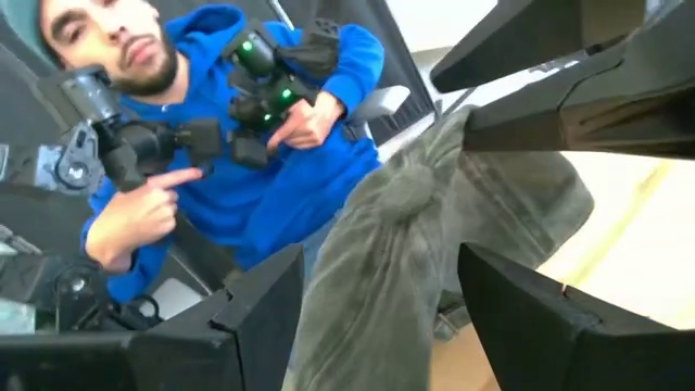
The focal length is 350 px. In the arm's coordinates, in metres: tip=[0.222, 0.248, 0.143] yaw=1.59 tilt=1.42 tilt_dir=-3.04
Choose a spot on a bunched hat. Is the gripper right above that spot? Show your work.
Bunched hat: pixel (392, 239)
Spot straight below the gripper: (386, 256)
Offset right in the image ≈ 0.005 m
Offset up in the image ≈ 0.001 m
Image right, in the arm's axes = (cos(yaw), sin(yaw)) = (cos(1.59), sin(1.59)) = (-0.019, 1.000)
Image up, in the arm's axes = (-sin(yaw), cos(yaw)) = (-1.000, -0.019)
Move = offset right × image right + offset up × image up = 0.005 × (-0.019, 1.000) + 0.001 × (-1.000, -0.019) = (-0.001, 0.005) m
Goal = tip + move = (0.222, 0.248) + (-0.001, 0.005) = (0.221, 0.253) m
Distance to move = √((-0.001)² + 0.005²) = 0.005 m
Lined up (within 0.02 m)? 0.005 < 0.02, so yes
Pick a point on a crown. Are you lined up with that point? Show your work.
Crown: pixel (379, 270)
Spot straight below the gripper: (386, 256)
Offset right in the image ≈ -0.002 m
Offset up in the image ≈ -0.006 m
Image right, in the arm's axes = (cos(yaw), sin(yaw)) = (cos(1.59), sin(1.59)) = (-0.019, 1.000)
Image up, in the arm's axes = (-sin(yaw), cos(yaw)) = (-1.000, -0.019)
Move = offset right × image right + offset up × image up = -0.002 × (-0.019, 1.000) + (-0.006) × (-1.000, -0.019) = (0.006, -0.002) m
Goal = tip + move = (0.222, 0.248) + (0.006, -0.002) = (0.228, 0.246) m
Distance to move = √(0.006² + (-0.002)²) = 0.006 m
Lined up (within 0.02 m)? 0.006 < 0.02, so yes
